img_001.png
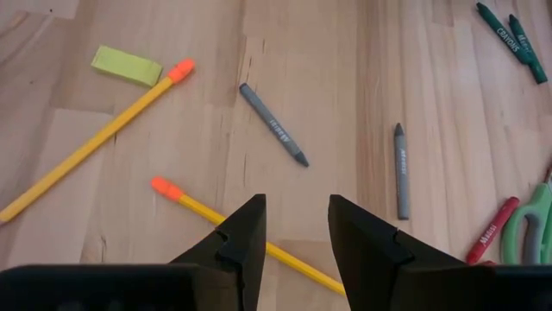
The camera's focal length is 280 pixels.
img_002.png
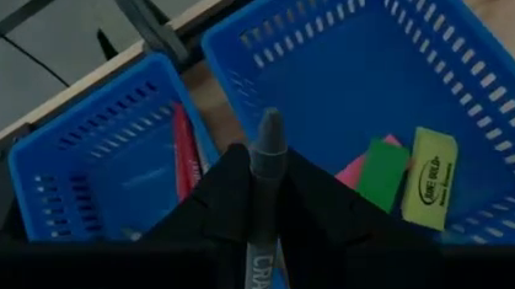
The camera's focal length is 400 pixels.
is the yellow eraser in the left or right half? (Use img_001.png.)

left

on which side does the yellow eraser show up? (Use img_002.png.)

right

